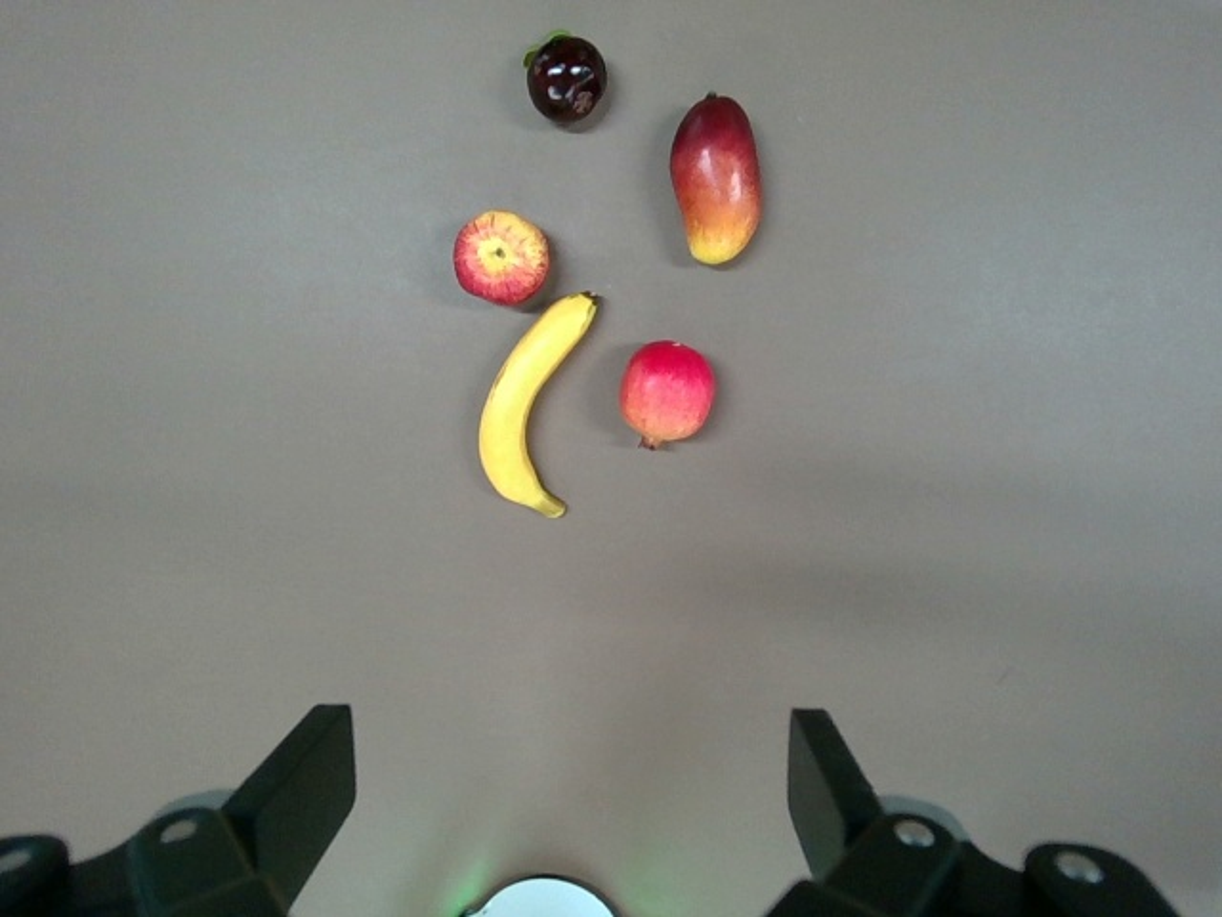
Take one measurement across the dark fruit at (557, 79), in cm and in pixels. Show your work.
Real size ≈ 5.9 cm
Edge pixels: (527, 79), (606, 79)
Size in pixels = 606 - 527 = 79 px
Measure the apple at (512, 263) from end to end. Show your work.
Real size ≈ 7.3 cm
Edge pixels: (457, 235), (544, 279)
Size in pixels = √((544 - 457)² + (279 - 235)²) = 97 px
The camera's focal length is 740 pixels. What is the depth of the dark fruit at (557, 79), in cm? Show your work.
Depth = focal length · real size / size in pixels = 740 · 5.9 / 79 = 55.3 cm
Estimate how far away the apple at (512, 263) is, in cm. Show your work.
Depth = focal length · real size / size in pixels = 740 · 7.3 / 97 = 55.7 cm
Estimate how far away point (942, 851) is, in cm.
10.0
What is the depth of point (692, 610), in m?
0.667
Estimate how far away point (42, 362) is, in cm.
65.4
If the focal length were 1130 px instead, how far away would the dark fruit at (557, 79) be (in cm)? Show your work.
Depth = focal length · real size / size in pixels = 1130 · 5.9 / 79 = 84.4 cm
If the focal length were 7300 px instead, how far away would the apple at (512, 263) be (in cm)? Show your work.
Depth = focal length · real size / size in pixels = 7300 · 7.3 / 97 = 549.4 cm
